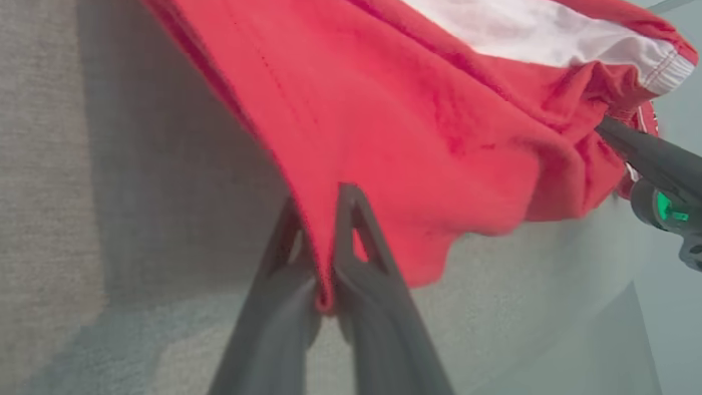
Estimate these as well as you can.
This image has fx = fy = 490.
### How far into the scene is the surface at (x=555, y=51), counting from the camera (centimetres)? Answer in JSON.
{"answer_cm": 24.5}

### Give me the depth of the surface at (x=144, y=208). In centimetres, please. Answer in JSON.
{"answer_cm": 14.1}

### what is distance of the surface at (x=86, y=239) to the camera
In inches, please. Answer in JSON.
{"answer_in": 5.0}

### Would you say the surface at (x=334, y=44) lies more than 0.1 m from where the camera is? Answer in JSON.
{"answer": true}

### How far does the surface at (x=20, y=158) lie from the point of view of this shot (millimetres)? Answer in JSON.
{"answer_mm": 117}

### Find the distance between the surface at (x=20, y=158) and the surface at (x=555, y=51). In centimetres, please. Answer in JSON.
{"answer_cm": 23.5}

